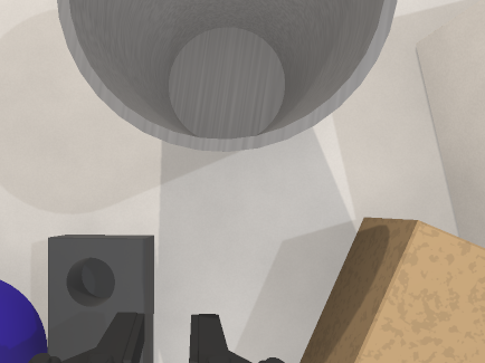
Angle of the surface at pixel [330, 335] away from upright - 0 degrees
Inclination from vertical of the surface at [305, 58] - 8 degrees
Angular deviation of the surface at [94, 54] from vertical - 9 degrees
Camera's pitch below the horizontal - 86 degrees
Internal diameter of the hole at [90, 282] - 2.0 centimetres
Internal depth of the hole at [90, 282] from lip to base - 1.7 centimetres
